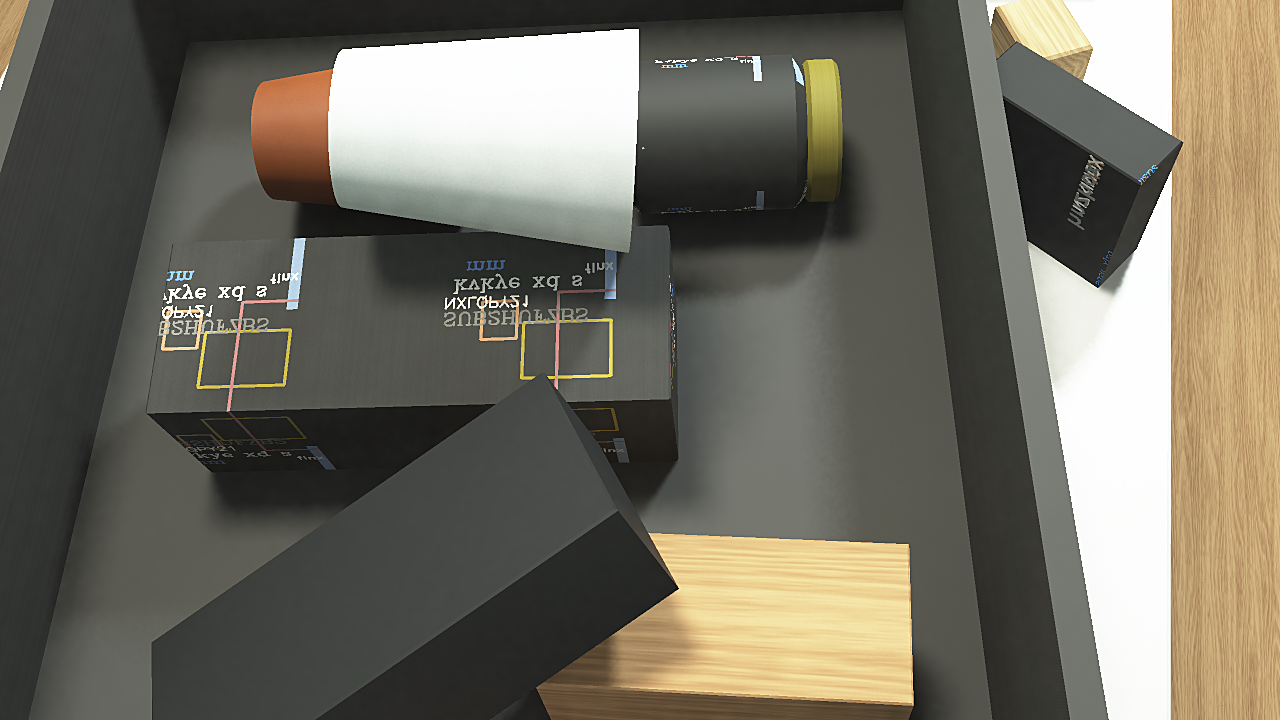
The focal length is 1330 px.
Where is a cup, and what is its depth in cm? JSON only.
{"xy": [492, 134], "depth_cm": 47.2}
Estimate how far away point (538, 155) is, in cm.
47.2
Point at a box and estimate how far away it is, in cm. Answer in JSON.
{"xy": [409, 344], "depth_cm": 52.1}
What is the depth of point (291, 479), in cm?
57.7
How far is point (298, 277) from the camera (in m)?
0.537
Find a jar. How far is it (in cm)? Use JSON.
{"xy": [737, 134], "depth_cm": 57.7}
